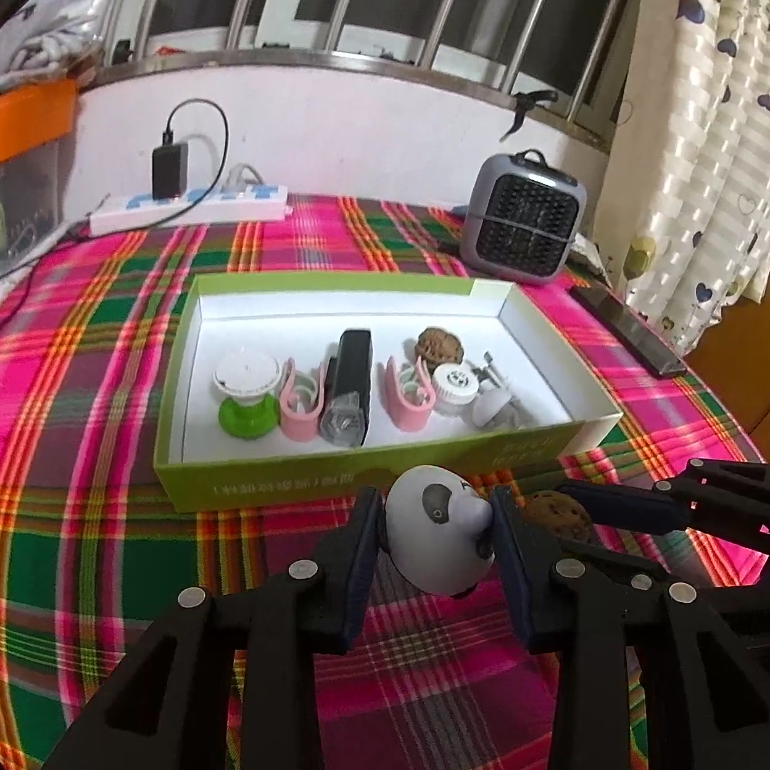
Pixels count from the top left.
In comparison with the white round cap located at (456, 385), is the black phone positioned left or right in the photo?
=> right
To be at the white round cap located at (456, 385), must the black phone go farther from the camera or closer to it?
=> closer
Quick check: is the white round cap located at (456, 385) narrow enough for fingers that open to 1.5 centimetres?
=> nope
